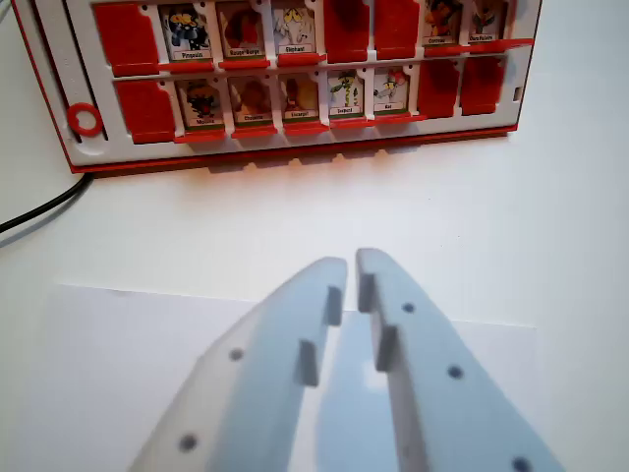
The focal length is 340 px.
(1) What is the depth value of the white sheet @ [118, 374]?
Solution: Around 7.5 inches
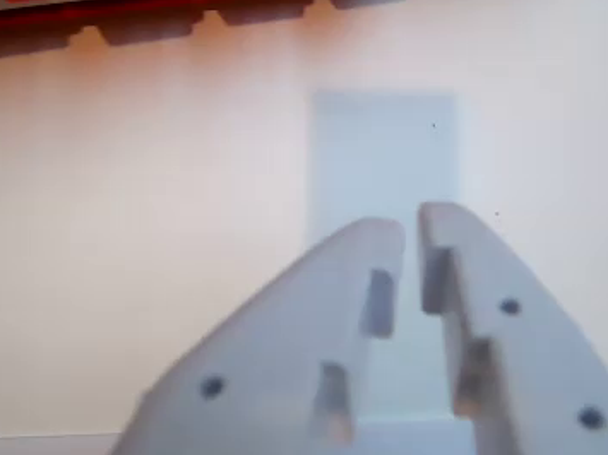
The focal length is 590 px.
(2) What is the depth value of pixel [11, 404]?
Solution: Around 6.0 inches
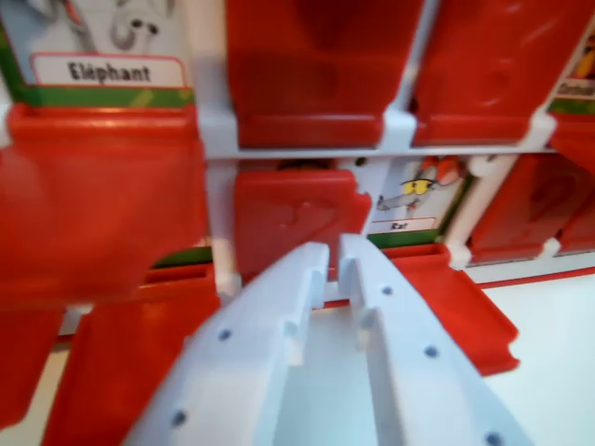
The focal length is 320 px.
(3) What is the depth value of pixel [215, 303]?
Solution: Around 2.8 inches
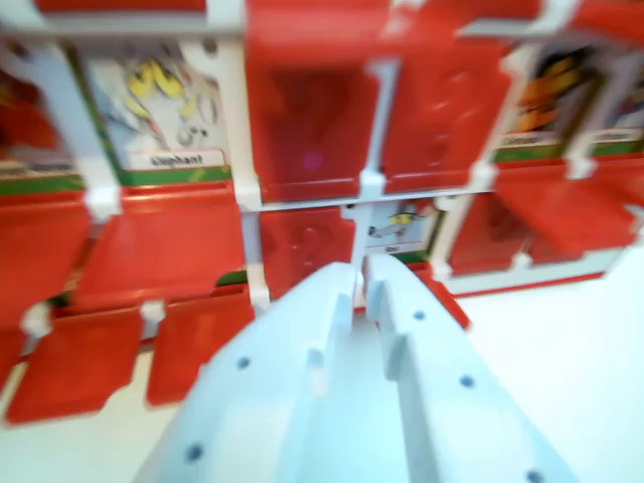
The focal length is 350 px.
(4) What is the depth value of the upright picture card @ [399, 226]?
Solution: Around 4.5 inches
